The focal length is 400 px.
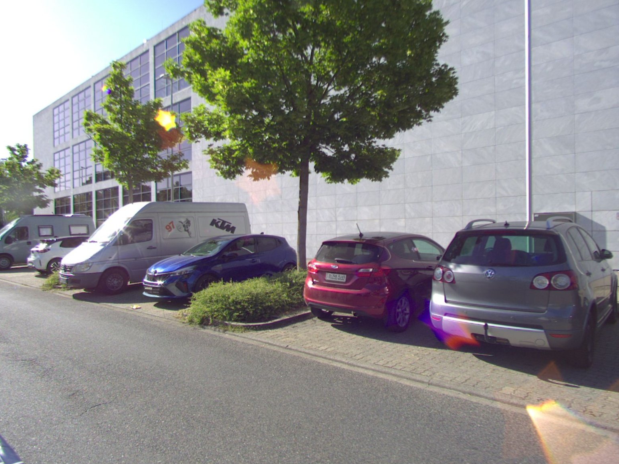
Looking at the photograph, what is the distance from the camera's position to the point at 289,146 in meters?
8.03

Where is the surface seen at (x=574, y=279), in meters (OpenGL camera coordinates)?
(2.74, -0.48, -4.21)

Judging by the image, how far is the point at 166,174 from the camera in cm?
1395

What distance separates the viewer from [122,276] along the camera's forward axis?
10.3 m

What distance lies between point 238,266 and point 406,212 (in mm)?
9239

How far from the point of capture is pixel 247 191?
22.4 meters

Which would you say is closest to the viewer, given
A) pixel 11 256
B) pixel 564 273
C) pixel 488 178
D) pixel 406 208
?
pixel 564 273

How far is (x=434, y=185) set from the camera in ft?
50.9

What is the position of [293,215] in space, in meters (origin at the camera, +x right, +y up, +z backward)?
(-0.82, 0.79, -20.11)

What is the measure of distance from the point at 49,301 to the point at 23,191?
599 inches

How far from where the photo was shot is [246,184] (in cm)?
2239

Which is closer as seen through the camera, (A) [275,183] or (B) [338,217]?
(B) [338,217]

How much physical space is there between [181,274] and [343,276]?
12.3 ft

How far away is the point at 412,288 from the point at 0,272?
57.3 feet

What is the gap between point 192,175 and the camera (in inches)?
1014

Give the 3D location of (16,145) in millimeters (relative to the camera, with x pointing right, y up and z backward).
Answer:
(-15407, 4435, -20620)

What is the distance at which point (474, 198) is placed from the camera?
47.7ft

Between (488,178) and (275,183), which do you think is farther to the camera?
(275,183)

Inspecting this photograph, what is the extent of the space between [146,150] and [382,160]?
28.7 feet

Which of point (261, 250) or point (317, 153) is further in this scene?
point (261, 250)

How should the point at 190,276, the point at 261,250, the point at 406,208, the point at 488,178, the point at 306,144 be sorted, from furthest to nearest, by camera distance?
the point at 406,208, the point at 488,178, the point at 261,250, the point at 190,276, the point at 306,144

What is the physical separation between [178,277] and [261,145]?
3122 mm

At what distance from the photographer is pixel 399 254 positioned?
618cm
